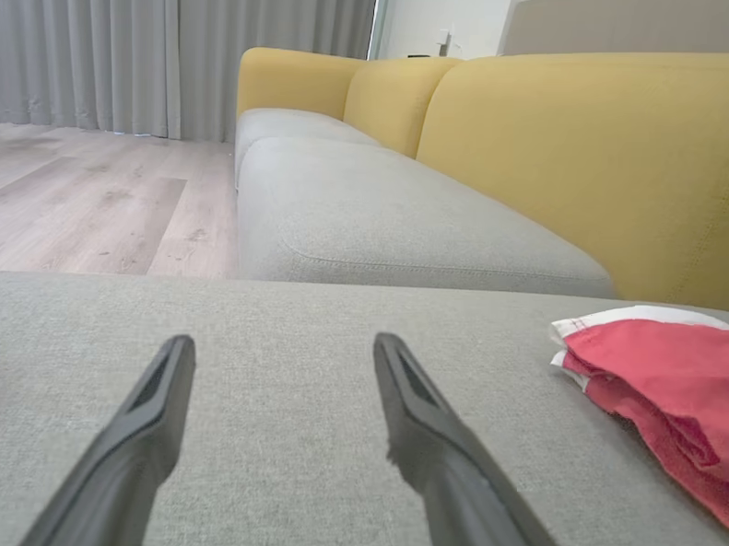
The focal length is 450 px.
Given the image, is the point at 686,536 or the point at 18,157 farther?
the point at 18,157

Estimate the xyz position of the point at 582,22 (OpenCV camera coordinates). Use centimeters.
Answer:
(62.2, -72.3, 146.9)

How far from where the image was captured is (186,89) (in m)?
3.241

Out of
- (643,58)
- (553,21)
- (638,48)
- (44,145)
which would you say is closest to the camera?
(643,58)

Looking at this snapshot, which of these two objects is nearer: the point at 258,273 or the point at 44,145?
the point at 258,273

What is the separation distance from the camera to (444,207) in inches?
33.35

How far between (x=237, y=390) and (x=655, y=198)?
30.37 inches

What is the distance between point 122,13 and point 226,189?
1875mm

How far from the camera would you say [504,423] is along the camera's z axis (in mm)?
270

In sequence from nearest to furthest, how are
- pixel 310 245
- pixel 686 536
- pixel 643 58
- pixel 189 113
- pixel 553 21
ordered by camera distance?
pixel 686 536
pixel 310 245
pixel 643 58
pixel 553 21
pixel 189 113

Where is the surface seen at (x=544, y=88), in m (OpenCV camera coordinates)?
(0.385, -0.401, 1.096)

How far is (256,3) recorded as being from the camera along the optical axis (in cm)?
318.5

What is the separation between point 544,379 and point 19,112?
391.7 cm

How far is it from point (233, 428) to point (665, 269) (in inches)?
29.77

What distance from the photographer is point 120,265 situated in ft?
3.909

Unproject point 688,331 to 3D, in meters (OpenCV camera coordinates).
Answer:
(0.209, 0.039, 0.326)

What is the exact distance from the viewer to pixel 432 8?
246.4cm

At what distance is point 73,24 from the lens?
287.0 cm

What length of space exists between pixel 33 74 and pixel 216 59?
130.1cm

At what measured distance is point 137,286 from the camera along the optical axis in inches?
14.20

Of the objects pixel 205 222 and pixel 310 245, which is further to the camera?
pixel 205 222

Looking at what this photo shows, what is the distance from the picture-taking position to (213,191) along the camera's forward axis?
6.792ft

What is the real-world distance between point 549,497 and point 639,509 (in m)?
0.046
